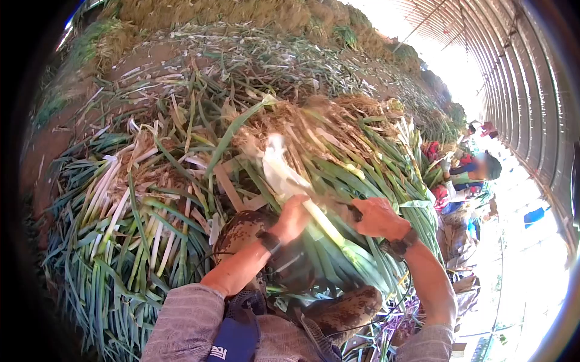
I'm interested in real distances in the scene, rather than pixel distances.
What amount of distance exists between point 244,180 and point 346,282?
0.70 m

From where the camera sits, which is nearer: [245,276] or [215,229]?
[245,276]

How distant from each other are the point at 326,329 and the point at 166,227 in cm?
69.7

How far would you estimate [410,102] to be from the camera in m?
3.26

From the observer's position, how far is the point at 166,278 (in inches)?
22.06

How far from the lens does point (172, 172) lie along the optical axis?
0.72 meters

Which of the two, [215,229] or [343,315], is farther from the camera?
[215,229]

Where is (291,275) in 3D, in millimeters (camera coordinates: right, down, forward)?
(3, 329, 590)

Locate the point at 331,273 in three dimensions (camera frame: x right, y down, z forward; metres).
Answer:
(0.133, 0.308, 0.556)

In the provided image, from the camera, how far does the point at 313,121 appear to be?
2.529 feet

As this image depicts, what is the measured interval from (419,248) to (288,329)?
0.33 meters

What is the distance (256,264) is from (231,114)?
574mm

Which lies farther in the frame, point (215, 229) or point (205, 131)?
point (205, 131)

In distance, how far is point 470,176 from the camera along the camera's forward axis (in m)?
1.01

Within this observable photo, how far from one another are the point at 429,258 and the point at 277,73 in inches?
66.68

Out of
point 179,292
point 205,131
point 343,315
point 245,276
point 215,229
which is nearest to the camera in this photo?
point 179,292

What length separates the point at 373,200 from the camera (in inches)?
15.44

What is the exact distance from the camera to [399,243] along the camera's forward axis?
1.007 ft

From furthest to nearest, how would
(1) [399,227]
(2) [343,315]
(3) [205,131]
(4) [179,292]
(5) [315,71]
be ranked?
(5) [315,71] → (3) [205,131] → (2) [343,315] → (1) [399,227] → (4) [179,292]

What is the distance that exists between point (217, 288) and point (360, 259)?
414 mm

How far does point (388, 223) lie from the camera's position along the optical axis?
1.117 ft

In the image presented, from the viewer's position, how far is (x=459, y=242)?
147.2 cm

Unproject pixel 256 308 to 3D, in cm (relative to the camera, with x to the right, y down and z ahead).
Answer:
(-9.4, 33.6, 40.4)
